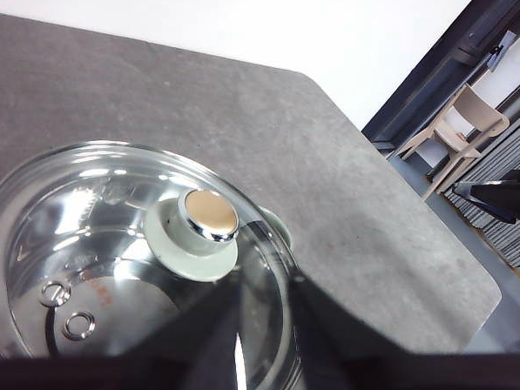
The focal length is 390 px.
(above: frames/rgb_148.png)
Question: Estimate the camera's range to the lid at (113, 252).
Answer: Around 321 mm

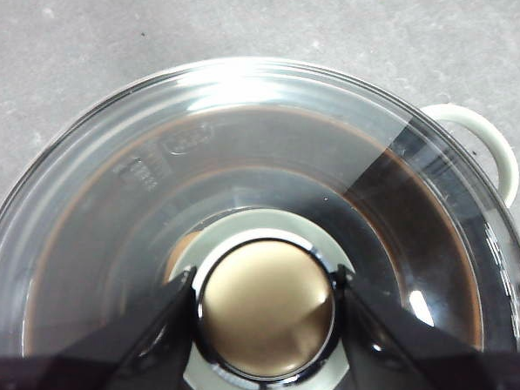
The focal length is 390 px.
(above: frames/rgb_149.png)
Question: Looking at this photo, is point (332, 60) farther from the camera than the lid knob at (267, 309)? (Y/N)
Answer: Y

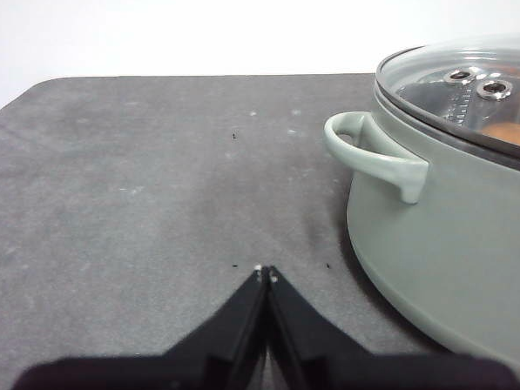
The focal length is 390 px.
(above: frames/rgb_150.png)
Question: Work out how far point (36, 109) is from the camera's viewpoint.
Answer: Around 603 mm

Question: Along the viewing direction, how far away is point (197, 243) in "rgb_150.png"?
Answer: Around 337 mm

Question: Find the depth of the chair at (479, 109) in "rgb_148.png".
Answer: Around 2792 mm

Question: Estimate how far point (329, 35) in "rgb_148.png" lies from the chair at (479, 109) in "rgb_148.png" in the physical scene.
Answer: Around 2166 mm

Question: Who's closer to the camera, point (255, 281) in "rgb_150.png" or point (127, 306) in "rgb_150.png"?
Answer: Point (255, 281) in "rgb_150.png"

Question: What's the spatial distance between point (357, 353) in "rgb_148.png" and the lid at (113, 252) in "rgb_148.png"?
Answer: Around 281 mm

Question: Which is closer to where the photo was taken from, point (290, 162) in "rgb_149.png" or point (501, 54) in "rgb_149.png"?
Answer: Point (290, 162) in "rgb_149.png"

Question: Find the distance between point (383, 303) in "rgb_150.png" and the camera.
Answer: Around 277 mm

